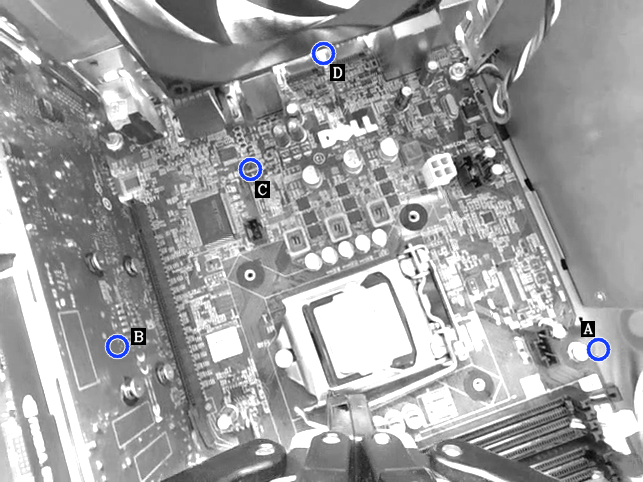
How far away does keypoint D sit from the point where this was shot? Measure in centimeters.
18.2

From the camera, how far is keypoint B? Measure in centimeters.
12.3

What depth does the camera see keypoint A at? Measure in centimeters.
17.3

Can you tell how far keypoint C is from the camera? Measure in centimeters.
17.8

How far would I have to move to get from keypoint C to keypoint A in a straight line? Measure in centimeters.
17.4

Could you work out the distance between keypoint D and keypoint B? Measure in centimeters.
14.8

